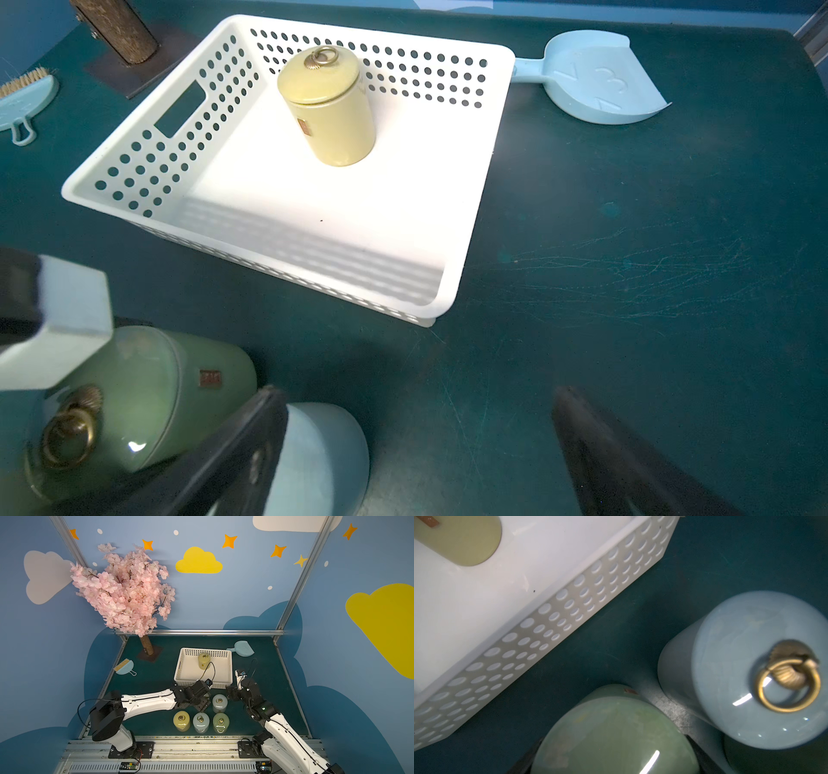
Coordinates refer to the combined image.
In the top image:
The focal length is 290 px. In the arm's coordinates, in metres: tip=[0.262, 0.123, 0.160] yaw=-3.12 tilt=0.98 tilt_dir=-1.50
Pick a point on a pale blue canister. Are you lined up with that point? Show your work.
Pale blue canister: pixel (313, 451)
Where the gripper would land if it went straight down: (429, 418)
Offset right in the image ≈ -0.057 m
Offset up in the image ≈ -0.015 m
Image right, in the arm's axes = (cos(yaw), sin(yaw)) = (cos(-3.12), sin(-3.12)) = (-1.000, -0.022)
Image up, in the arm's axes = (-sin(yaw), cos(yaw)) = (0.022, -1.000)
Move = offset right × image right + offset up × image up = -0.057 × (-1.000, -0.022) + (-0.015) × (0.022, -1.000) = (0.057, 0.016) m
Goal = tip + move = (0.262, 0.123) + (0.057, 0.016) = (0.319, 0.139) m
Distance to move = √(0.057² + 0.016²) = 0.059 m
Lined up (within 0.02 m)? 0.059 ≥ 0.02, so no
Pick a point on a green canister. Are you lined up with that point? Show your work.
Green canister: pixel (147, 397)
Where the gripper would land if it went straight down: (429, 418)
Offset right in the image ≈ -0.154 m
Offset up in the image ≈ 0.007 m
Image right, in the arm's axes = (cos(yaw), sin(yaw)) = (cos(-3.12), sin(-3.12)) = (-1.000, -0.022)
Image up, in the arm's axes = (-sin(yaw), cos(yaw)) = (0.022, -1.000)
Move = offset right × image right + offset up × image up = -0.154 × (-1.000, -0.022) + 0.007 × (0.022, -1.000) = (0.154, -0.004) m
Goal = tip + move = (0.262, 0.123) + (0.154, -0.004) = (0.416, 0.119) m
Distance to move = √(0.154² + (-0.004)²) = 0.154 m
Lined up (within 0.02 m)? 0.154 ≥ 0.02, so no
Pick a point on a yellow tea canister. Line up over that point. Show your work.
Yellow tea canister: pixel (328, 107)
Where the gripper would land if it went straight down: (429, 418)
Offset right in the image ≈ -0.086 m
Offset up in the image ≈ 0.236 m
Image right, in the arm's axes = (cos(yaw), sin(yaw)) = (cos(-3.12), sin(-3.12)) = (-1.000, -0.022)
Image up, in the arm's axes = (-sin(yaw), cos(yaw)) = (0.022, -1.000)
Move = offset right × image right + offset up × image up = -0.086 × (-1.000, -0.022) + 0.236 × (0.022, -1.000) = (0.091, -0.234) m
Goal = tip + move = (0.262, 0.123) + (0.091, -0.234) = (0.353, -0.111) m
Distance to move = √(0.091² + (-0.234)²) = 0.251 m
Lined up to begin with (within 0.02 m)? 0.251 ≥ 0.02, so no
